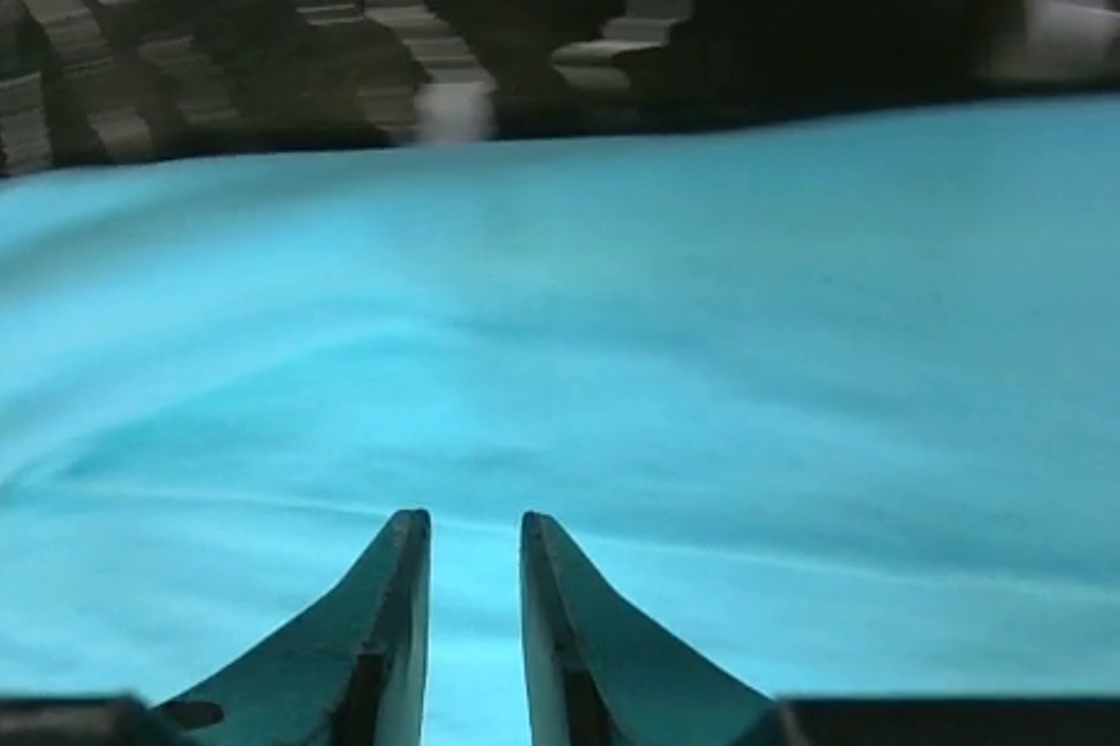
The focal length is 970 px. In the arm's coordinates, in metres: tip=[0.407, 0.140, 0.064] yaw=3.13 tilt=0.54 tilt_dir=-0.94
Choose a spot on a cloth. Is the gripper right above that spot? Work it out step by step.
Cloth: pixel (793, 304)
Going straight down, the gripper lands at: (561, 403)
Offset right in the image ≈ 0.042 m
Offset up in the image ≈ 0.024 m
Image right, in the arm's axes = (cos(yaw), sin(yaw)) = (cos(3.13), sin(3.13)) = (-1.000, 0.012)
Image up, in the arm's axes = (-sin(yaw), cos(yaw)) = (-0.012, -1.000)
Move = offset right × image right + offset up × image up = 0.042 × (-1.000, 0.012) + 0.024 × (-0.012, -1.000) = (-0.042, -0.023) m
Goal = tip + move = (0.407, 0.140) + (-0.042, -0.023) = (0.365, 0.117) m
Distance to move = √((-0.042)² + (-0.023)²) = 0.048 m
Lined up (within 0.02 m)? 0.048 ≥ 0.02, so no
